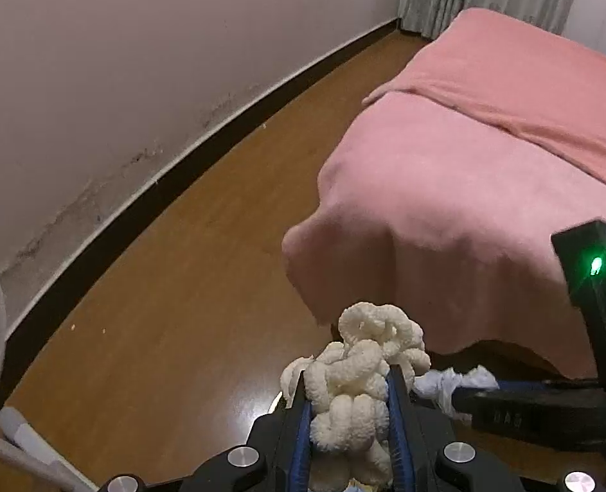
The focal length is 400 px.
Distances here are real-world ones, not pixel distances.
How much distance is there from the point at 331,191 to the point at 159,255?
0.617m

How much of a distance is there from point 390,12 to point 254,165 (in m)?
1.786

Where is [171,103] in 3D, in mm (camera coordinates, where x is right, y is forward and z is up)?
(-353, 967, 381)

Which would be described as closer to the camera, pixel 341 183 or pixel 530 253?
pixel 530 253

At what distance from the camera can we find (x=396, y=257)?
1.536ft

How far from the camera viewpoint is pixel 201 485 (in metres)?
0.065

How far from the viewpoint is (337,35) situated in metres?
1.732

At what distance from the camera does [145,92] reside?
862 millimetres

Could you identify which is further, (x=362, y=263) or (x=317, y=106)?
(x=317, y=106)

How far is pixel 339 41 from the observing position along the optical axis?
1.789 meters

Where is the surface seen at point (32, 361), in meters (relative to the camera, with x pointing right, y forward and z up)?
(-0.638, 0.732, -0.245)

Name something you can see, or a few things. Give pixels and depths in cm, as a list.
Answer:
- dark skirting (173,185): 108.0 cm
- pink blanket (569,155): 63.8 cm

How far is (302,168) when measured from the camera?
1235 millimetres

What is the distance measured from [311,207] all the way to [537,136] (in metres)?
0.630

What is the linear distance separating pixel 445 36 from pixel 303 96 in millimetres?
689

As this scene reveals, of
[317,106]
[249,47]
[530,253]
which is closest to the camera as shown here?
[530,253]

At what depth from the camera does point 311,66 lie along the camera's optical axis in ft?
5.313

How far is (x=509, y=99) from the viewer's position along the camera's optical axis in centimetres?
76.3
